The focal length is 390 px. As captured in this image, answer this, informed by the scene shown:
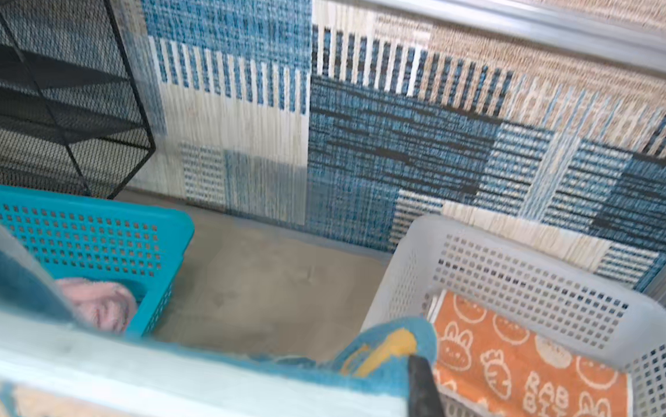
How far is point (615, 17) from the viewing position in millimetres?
347

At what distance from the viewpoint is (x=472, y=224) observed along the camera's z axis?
1.905ft

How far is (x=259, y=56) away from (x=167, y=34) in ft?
0.39

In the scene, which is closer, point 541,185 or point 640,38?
point 640,38

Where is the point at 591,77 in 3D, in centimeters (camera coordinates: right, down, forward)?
(29.6, -13.9, 39.6)

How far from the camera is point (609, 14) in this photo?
34.7cm

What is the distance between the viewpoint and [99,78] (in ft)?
1.92

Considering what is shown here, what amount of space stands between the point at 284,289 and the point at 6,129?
1.504 feet

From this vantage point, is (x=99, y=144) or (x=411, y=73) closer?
(x=411, y=73)

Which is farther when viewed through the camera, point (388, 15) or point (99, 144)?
point (99, 144)

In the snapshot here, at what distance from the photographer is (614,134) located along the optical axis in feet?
1.40

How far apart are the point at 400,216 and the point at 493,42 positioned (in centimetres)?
28.6

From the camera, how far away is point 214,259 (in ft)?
2.01

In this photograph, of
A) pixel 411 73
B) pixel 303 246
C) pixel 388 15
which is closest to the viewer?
pixel 388 15

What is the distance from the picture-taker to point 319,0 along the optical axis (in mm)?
439

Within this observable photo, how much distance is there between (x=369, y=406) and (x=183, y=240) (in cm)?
45.3

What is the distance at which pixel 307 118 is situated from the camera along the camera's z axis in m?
0.55

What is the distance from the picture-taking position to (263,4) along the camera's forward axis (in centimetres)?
46.3

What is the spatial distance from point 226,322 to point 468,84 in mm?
411

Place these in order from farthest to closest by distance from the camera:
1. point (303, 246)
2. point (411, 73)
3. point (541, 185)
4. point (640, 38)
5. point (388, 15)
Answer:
point (303, 246) → point (541, 185) → point (411, 73) → point (388, 15) → point (640, 38)

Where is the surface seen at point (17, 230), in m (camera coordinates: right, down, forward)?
(-0.373, 0.019, 0.560)

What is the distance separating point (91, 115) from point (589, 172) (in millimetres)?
702

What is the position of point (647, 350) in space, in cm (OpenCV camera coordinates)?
(39.3, 16.7, 45.0)
